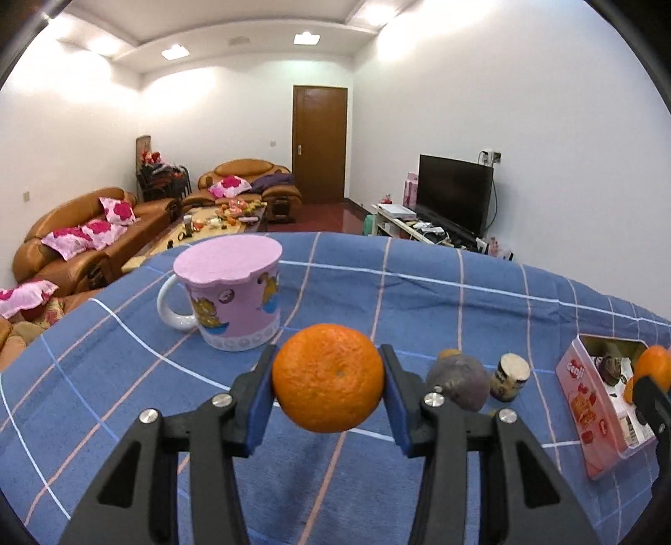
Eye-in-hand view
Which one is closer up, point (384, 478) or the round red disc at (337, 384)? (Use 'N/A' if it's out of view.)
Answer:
N/A
From the round orange at (328, 384), how far is point (180, 151), in m? (Use 'N/A' if it's out of view.)
Answer:
4.509
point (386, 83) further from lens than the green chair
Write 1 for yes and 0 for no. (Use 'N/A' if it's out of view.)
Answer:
N/A
From this vantage point, how far off is point (275, 112), in m?
Answer:
3.331
I wonder if point (421, 277) is further away from the camera than point (342, 161). Write 1 for yes and 0 for no.
Answer:
0
Does the photo show a small jar? Write 1 for yes and 0 for no.
Answer:
1
